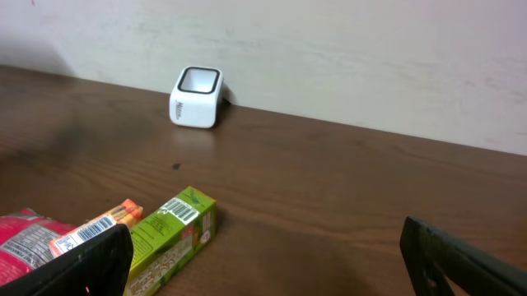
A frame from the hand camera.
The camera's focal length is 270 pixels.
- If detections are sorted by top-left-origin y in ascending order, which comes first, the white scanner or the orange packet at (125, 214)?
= the white scanner
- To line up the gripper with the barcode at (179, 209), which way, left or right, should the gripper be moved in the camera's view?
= left
